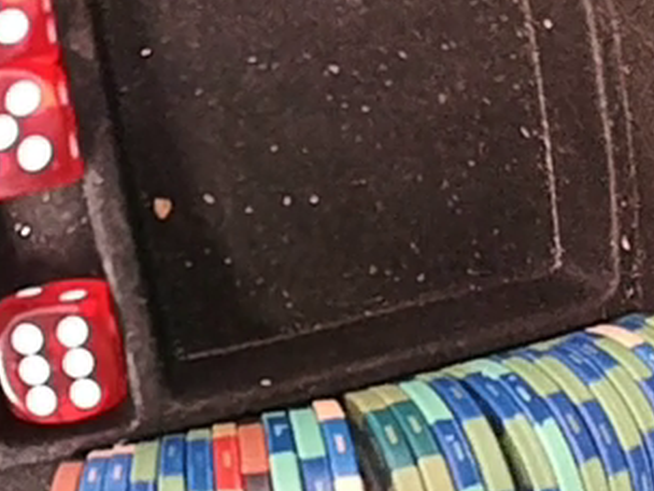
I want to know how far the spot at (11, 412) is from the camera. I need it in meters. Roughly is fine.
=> ~0.09 m
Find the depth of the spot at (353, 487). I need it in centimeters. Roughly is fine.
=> ~8 cm
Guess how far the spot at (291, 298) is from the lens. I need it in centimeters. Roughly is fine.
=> ~11 cm
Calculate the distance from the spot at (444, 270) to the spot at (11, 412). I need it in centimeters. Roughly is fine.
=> ~7 cm
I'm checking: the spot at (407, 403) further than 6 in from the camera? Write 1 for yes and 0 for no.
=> 0
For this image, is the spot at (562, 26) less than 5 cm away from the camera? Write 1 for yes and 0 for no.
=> 0
